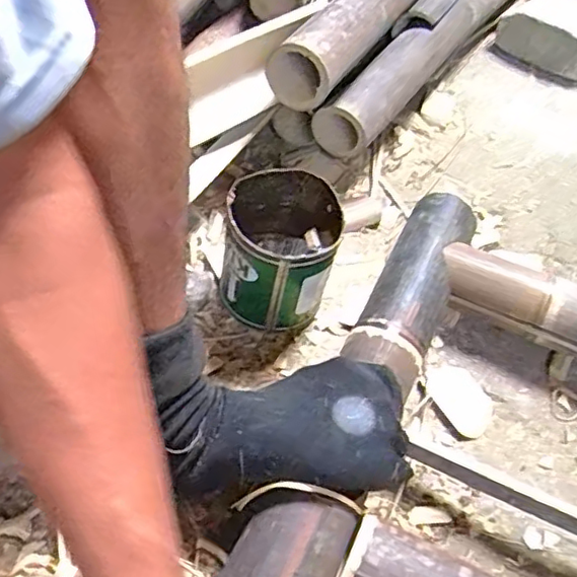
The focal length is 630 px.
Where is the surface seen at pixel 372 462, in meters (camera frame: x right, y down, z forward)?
(0.057, 0.119, 0.431)

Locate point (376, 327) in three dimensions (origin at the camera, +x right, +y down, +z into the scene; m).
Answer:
(0.073, 0.032, 0.518)

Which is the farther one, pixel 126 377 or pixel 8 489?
pixel 8 489

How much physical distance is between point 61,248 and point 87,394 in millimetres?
63

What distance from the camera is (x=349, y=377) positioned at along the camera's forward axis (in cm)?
45.8

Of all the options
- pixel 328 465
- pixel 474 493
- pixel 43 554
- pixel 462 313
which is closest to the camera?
pixel 328 465

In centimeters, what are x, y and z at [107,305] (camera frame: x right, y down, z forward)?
(-7.9, 0.7, 27.3)

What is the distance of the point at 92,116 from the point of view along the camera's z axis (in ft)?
1.01

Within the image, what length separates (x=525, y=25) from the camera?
0.84 m

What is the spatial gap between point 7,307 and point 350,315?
1.269ft

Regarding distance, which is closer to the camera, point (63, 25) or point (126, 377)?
point (63, 25)

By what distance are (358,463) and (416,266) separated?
0.20m

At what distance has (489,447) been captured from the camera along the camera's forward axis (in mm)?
539

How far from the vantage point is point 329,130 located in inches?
26.82

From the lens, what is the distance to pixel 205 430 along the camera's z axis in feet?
1.37

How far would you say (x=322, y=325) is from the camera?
23.57 inches

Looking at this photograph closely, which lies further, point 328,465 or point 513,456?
point 513,456

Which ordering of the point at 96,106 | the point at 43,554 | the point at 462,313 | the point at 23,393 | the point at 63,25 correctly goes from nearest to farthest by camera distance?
the point at 63,25
the point at 23,393
the point at 96,106
the point at 43,554
the point at 462,313

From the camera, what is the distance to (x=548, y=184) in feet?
2.41

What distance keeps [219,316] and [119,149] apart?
28.8 centimetres

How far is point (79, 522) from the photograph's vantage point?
0.889 feet

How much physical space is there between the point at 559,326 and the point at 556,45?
480 millimetres

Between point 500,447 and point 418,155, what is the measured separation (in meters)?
0.36
